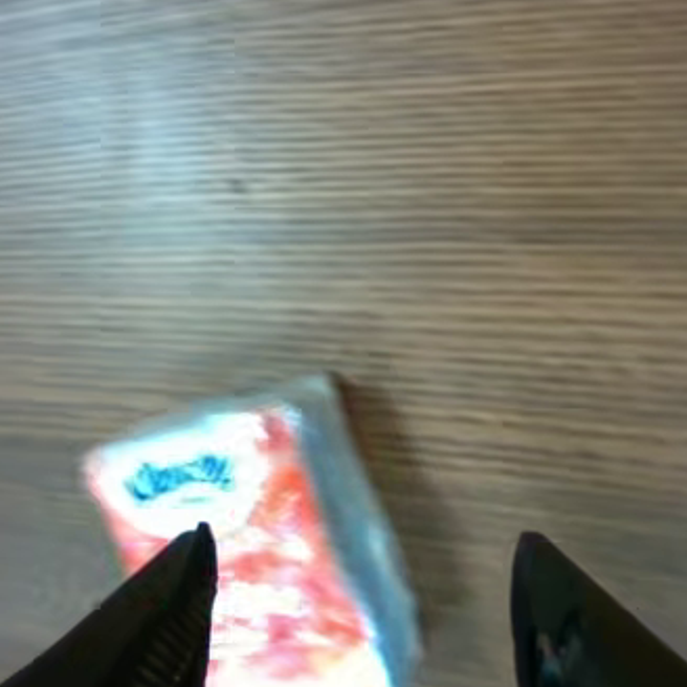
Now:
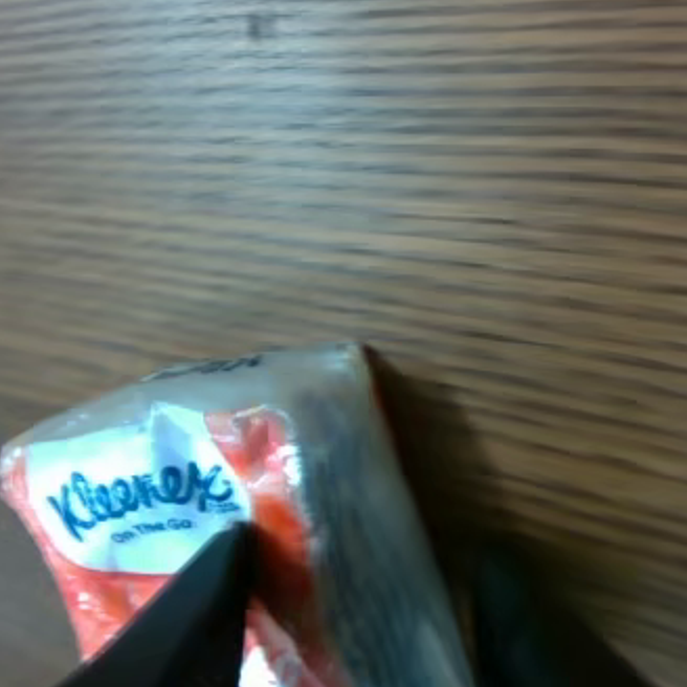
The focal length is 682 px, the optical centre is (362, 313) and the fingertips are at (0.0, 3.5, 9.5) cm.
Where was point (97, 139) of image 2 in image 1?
[126, 254]
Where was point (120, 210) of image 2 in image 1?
[142, 299]
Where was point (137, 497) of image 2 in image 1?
[184, 477]
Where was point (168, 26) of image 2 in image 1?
[177, 186]
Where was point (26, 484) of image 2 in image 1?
[106, 474]
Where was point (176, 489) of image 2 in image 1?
[211, 470]
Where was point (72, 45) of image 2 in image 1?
[107, 196]
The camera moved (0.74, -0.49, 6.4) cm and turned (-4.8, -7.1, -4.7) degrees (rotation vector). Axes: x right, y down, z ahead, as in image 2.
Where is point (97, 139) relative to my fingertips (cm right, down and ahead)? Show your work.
Same point in image 1: (126, 254)
Lens distortion: small
Corrected for the turn = (126, 254) rotated by (4.8, 7.1, 4.7) degrees = (223, 183)
Parallax in x = 223 - 97 = 126 px
Pixels from centre = 223 - 362 = -139 px
Depth = (focal length × move right - pixels from centre × move ahead) / parallax = (682 × 0.74 - (-139) × 6.4) / 126 = (504.68 - (-889.6)) / 126 = 1394.28 / 126 = 11.1 cm
Right of the camera = (x - centre x) × depth / focal length = (97 - 362) × 11.1 / 682 = -4.3 cm
Down from the camera = (y - centre y) × depth / focal length = (139 - 313) × 11.1 / 682 = -2.8 cm
Offset = (right, down, depth) - fingertips = (-4.3, -2.8, 11.1) - (0.0, 3.5, 9.5) = (-4.3, -6.3, 1.6) cm
Between the fingers? no
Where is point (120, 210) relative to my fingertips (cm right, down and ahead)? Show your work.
Same point in image 1: (142, 299)
Lens distortion: small
Corrected for the turn = (142, 299) rotated by (4.8, 7.1, 4.7) degrees = (235, 229)
Parallax in x = 235 - 120 = 115 px
Pixels from centre = 235 - 362 = -127 px
Depth = (focal length × move right - pixels from centre × move ahead) / parallax = (682 × 0.74 - (-127) × 6.4) / 115 = (504.68 - (-812.8)) / 115 = 1317.48 / 115 = 11.5 cm
Right of the camera = (x - centre x) × depth / focal length = (120 - 362) × 11.5 / 682 = -4.1 cm
Down from the camera = (y - centre y) × depth / focal length = (210 - 313) × 11.5 / 682 = -1.7 cm
Offset = (right, down, depth) - fingertips = (-4.1, -1.7, 11.5) - (0.0, 3.5, 9.5) = (-4.1, -5.2, 2.0) cm
Between the fingers? no
